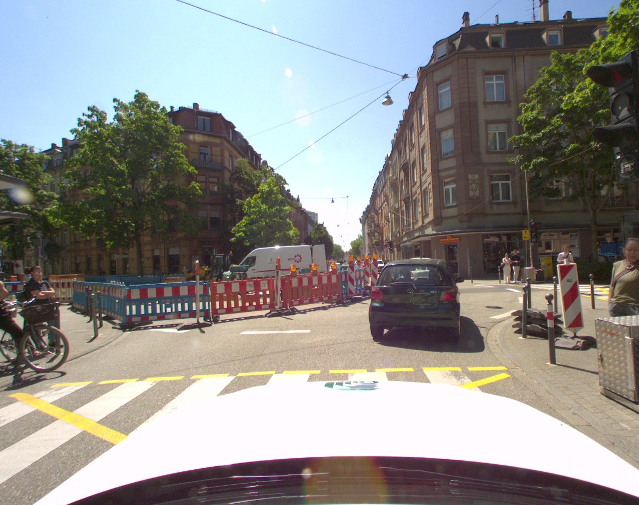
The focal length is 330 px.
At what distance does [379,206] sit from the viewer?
63.4m

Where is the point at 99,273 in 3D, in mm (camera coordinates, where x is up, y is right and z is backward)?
(-2302, -24515, -39777)

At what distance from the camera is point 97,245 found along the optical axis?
44.1m

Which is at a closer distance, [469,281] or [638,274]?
[638,274]

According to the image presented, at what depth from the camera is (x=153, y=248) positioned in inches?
1531

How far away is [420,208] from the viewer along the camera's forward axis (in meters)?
28.5

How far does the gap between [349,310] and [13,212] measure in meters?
13.1

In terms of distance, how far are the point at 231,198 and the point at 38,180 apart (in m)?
25.2

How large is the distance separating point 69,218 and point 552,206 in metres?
37.5

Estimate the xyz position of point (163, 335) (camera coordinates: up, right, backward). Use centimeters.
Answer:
(-181, -339, -765)

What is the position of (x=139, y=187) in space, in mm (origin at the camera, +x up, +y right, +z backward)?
(6067, -16754, -32990)

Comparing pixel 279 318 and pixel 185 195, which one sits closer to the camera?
pixel 279 318

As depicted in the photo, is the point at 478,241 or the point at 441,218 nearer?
the point at 478,241

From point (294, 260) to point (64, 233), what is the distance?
42359mm

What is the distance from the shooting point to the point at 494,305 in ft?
31.2

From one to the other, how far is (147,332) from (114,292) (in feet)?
10.6

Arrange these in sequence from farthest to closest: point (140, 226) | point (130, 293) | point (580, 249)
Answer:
1. point (140, 226)
2. point (580, 249)
3. point (130, 293)

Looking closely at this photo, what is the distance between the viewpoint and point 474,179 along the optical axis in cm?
2220

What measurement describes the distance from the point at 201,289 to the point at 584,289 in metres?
13.8

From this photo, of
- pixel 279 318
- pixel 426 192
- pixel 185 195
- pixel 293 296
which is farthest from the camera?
pixel 185 195

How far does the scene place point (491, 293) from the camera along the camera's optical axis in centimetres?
1222

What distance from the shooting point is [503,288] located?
14.0 m

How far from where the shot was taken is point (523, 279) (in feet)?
23.4
